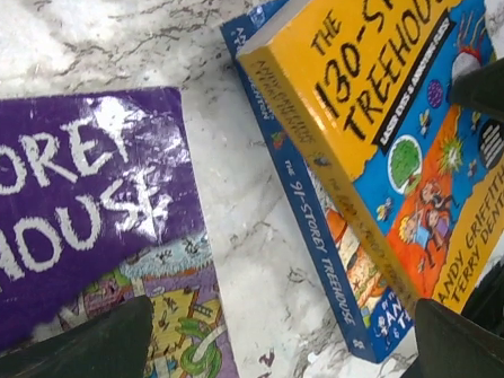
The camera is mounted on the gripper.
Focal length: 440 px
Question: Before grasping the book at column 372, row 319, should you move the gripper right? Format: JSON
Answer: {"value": true}

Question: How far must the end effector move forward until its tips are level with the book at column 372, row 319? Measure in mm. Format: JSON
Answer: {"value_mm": 50}

